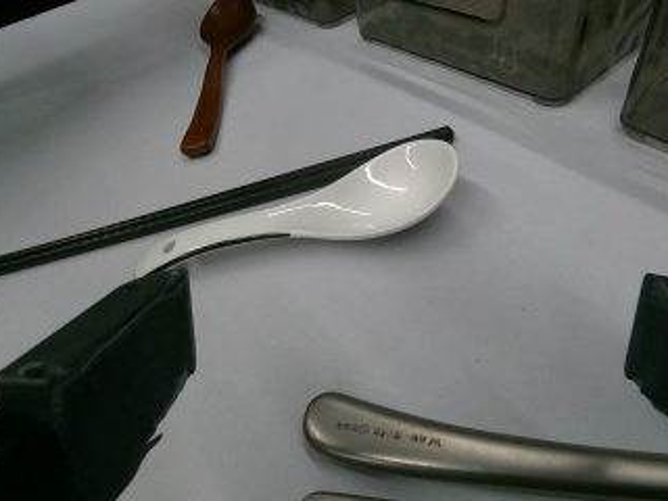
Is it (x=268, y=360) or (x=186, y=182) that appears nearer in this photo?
(x=268, y=360)

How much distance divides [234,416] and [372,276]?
6.5cm

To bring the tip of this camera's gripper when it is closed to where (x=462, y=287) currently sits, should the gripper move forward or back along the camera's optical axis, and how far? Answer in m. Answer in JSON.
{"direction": "forward", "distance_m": 0.041}

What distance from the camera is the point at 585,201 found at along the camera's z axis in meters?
0.164

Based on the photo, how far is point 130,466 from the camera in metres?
0.067

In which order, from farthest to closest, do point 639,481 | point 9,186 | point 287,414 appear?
point 9,186
point 287,414
point 639,481

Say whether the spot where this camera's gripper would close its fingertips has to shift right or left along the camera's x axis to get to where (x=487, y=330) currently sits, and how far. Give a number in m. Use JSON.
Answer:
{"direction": "right", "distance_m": 0.032}

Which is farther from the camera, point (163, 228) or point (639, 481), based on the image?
point (163, 228)

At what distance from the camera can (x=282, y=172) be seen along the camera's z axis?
21.5 centimetres

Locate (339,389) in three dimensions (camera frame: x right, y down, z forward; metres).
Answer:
(0.002, 0.042, 0.139)

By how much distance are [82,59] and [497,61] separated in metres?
0.318

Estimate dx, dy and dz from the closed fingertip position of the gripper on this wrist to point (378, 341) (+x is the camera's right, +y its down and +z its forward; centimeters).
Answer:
(-0.1, 2.1, 3.5)

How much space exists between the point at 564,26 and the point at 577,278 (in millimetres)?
109

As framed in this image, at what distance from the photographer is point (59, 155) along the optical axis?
0.887ft

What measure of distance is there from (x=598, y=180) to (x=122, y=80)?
0.999 ft

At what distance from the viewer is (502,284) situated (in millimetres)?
149

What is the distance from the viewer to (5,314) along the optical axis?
192 millimetres

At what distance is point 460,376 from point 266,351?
6.4 cm

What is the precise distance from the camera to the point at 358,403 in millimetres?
129

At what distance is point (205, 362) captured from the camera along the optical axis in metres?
0.156

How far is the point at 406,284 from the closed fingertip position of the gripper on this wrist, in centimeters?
4.7

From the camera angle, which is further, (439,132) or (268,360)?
(439,132)

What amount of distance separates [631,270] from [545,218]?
0.034m

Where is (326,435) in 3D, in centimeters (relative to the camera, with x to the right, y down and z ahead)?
(-0.2, 5.1, 12.5)

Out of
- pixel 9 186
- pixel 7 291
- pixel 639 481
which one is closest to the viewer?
pixel 639 481

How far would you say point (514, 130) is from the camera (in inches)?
7.80

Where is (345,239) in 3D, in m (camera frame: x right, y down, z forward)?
(0.005, -0.004, 0.167)
